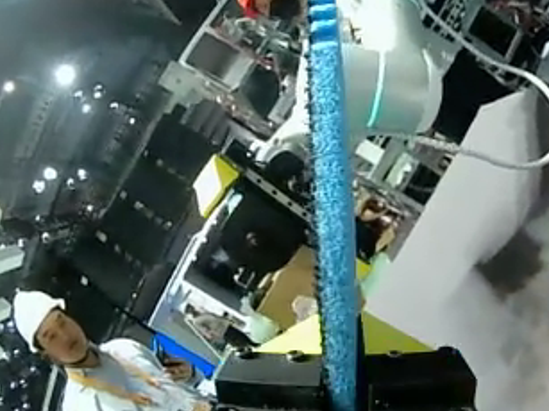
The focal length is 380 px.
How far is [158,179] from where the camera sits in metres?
6.32

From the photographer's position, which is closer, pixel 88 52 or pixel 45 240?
pixel 88 52

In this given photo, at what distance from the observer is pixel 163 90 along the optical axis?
239.41 inches

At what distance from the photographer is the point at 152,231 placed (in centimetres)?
641.7

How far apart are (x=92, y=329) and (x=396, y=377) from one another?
24.180ft

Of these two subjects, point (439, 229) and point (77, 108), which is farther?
point (77, 108)

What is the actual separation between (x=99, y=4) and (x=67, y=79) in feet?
3.73

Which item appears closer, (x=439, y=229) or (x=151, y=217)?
(x=439, y=229)

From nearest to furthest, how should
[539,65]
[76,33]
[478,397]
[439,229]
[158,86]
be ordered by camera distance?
[478,397] < [439,229] < [539,65] < [76,33] < [158,86]

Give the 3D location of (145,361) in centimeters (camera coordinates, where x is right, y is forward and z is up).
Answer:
(-51.4, 129.8, -58.5)

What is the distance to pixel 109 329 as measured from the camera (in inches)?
244.89

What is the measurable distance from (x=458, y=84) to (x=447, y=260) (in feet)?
6.68

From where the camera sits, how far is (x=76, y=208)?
6.47m

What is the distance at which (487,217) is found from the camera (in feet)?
1.98

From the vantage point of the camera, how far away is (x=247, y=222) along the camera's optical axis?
31.9cm

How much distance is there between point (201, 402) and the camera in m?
1.22

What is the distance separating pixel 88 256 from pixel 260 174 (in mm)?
7260

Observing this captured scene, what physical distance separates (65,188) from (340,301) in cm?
699.1

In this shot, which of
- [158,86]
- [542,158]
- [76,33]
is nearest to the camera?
[542,158]

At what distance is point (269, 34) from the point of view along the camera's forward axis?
2.28 m

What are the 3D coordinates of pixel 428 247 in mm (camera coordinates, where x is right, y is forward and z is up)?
(341, 796, -98)

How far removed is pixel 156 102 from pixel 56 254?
352.4 centimetres

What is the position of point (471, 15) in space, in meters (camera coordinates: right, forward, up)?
(1.296, 2.101, 1.320)
